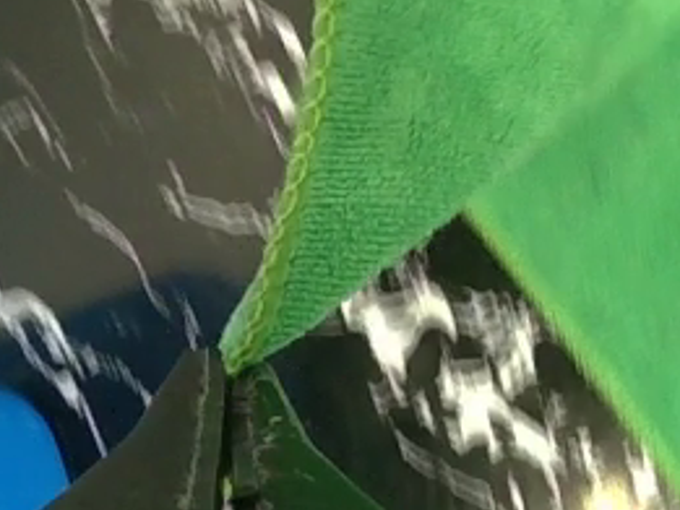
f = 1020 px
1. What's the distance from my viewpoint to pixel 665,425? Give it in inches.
Approximately 11.2 inches.
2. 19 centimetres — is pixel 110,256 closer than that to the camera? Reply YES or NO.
NO
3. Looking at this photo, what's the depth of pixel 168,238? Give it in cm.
33.7 centimetres or so.
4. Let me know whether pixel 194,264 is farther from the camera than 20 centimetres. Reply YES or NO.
YES
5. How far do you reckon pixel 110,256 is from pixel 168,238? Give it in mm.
That's roughly 24 millimetres.
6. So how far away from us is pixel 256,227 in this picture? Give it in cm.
32.5 centimetres or so.
